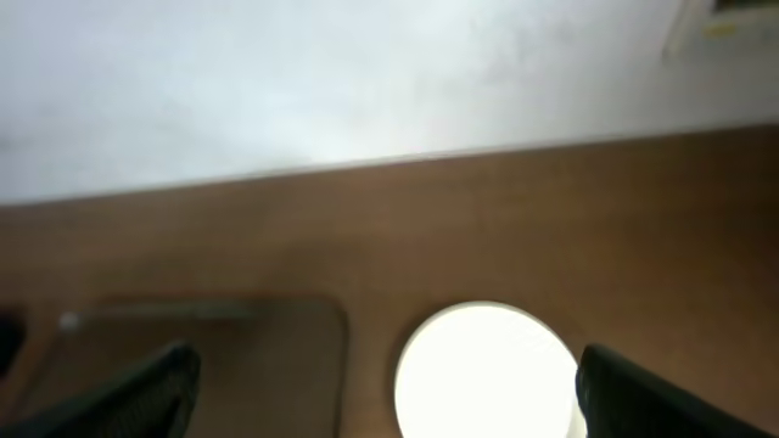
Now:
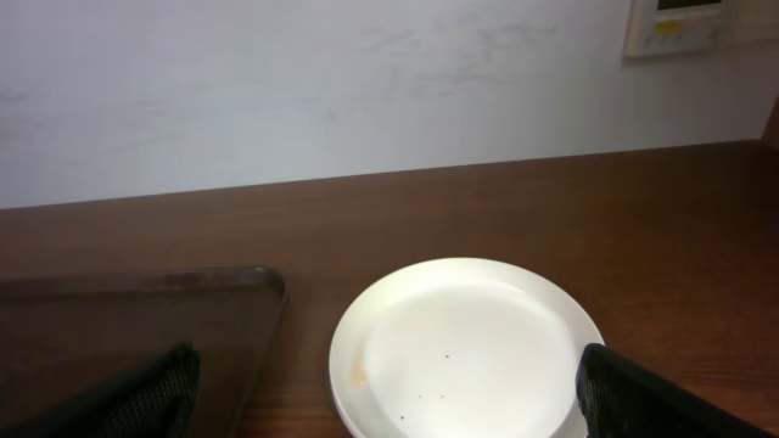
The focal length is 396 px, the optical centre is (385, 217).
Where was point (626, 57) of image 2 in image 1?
[667, 54]
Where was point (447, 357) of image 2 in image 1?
[479, 395]
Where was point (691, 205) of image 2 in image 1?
[695, 222]
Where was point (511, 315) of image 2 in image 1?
[527, 358]
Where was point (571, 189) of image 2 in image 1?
[590, 193]
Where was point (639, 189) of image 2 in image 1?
[653, 196]
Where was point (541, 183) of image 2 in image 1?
[562, 183]
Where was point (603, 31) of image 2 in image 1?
[649, 31]
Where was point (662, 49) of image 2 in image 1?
[709, 48]
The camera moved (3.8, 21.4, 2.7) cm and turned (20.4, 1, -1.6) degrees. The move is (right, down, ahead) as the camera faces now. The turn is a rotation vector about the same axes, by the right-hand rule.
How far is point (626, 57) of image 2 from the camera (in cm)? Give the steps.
In image 1: (667, 54)
Lens distortion: small
Without the rotation = (667, 54) rotated by (-20.4, -1, 1.6) degrees = (639, 211)
Disparity in y = 211 - 57 = 154 px
Pixels from centre = 211 - 217 = -6 px
Depth = (focal length × move down - pixels from centre × move ahead) / disparity = (396 × 21.4 - (-6) × 2.7) / 154 = (8474.4 - (-16.2)) / 154 = 8490.6 / 154 = 55.1 cm
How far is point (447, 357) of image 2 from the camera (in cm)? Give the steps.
In image 1: (479, 395)
Lens distortion: small
Without the rotation = (479, 395) rotated by (-20.4, -1, 1.6) degrees = (488, 610)
Disparity in y = 610 - 357 = 253 px
Pixels from centre = 610 - 217 = 393 px
Depth = (focal length × move down - pixels from centre × move ahead) / disparity = (396 × 21.4 - 393 × 2.7) / 253 = (8474.4 - 1061.1) / 253 = 7413.3 / 253 = 29.3 cm
